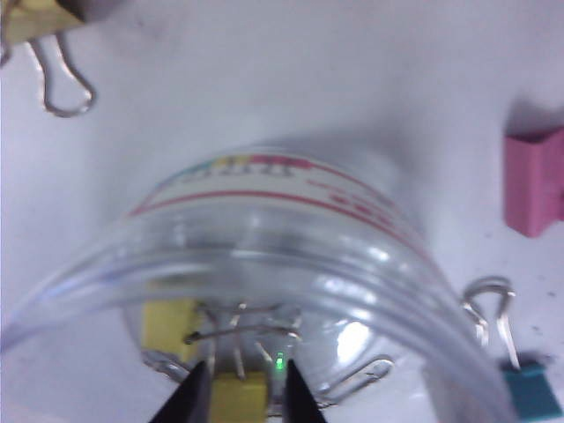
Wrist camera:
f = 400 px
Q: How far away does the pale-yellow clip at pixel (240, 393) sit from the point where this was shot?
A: Roughly 132 millimetres.
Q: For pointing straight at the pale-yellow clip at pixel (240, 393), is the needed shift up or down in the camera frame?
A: Down.
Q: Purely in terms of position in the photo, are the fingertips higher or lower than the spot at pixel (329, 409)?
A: Higher.
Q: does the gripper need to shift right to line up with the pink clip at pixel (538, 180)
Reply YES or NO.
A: YES.
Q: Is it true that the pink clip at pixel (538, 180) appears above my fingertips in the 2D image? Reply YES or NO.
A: YES.
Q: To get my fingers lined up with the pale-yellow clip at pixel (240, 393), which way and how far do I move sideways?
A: Left by 7 millimetres.
